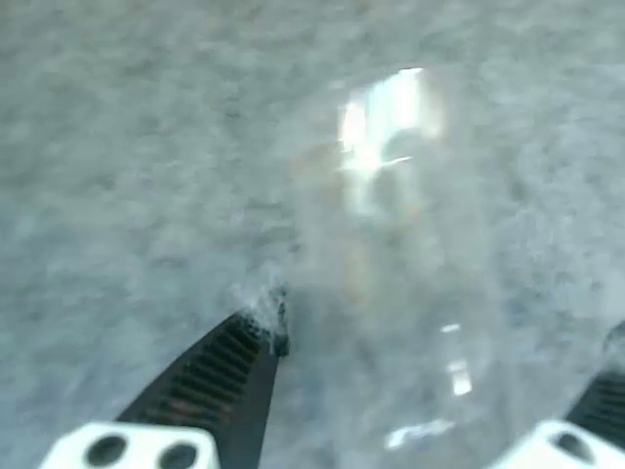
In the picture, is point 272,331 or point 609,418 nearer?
point 609,418

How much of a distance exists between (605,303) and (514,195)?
0.036 meters

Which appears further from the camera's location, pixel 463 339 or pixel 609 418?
pixel 463 339

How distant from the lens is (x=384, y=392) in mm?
110

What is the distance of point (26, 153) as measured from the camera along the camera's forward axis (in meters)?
0.116

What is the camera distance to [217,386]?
0.304ft

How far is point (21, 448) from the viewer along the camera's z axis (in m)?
0.109

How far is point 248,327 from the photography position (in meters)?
0.109

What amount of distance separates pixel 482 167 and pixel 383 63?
0.038 metres

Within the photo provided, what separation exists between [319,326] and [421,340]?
26 millimetres

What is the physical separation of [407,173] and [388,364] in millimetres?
48

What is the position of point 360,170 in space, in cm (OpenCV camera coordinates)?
(1.2, -1.6, 11.0)

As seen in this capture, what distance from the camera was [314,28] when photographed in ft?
0.394

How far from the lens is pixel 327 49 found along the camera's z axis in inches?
4.71

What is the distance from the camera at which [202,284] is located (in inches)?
4.47

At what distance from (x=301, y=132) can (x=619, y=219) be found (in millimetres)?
87

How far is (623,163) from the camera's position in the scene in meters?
0.118

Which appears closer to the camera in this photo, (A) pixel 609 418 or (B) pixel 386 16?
(A) pixel 609 418

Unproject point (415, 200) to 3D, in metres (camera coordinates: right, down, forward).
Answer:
(0.026, -0.009, 0.112)

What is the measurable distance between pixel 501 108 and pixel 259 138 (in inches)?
2.58

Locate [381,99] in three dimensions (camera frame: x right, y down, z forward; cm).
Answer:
(1.8, -3.5, 11.5)
